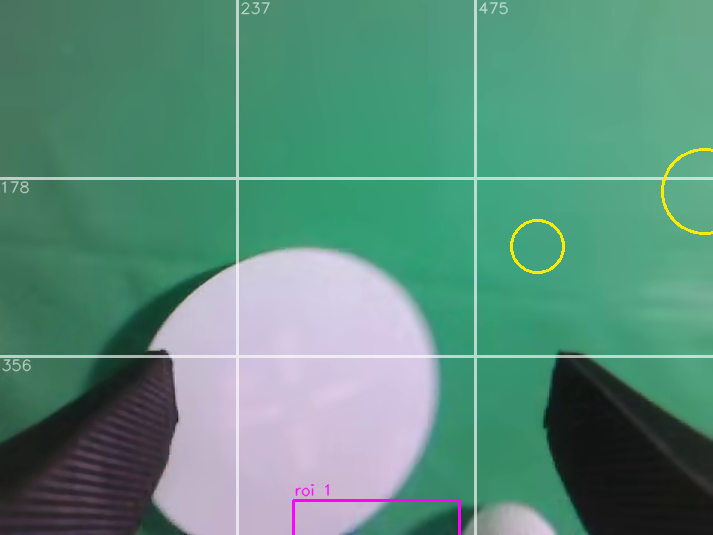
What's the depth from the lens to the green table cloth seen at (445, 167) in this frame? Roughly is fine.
about 234 mm
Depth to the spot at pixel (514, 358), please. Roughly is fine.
about 241 mm
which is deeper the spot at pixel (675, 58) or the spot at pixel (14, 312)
the spot at pixel (675, 58)
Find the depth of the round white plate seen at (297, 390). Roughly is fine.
about 221 mm
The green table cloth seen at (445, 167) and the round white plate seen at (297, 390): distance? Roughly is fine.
about 112 mm
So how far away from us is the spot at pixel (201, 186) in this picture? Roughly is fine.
about 221 mm
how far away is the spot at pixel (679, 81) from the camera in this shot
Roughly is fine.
about 246 mm
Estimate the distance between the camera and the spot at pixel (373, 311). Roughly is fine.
about 225 mm
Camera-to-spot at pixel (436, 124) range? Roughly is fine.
about 233 mm
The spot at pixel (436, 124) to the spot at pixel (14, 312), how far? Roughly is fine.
about 184 mm
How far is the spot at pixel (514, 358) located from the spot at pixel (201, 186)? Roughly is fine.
about 151 mm
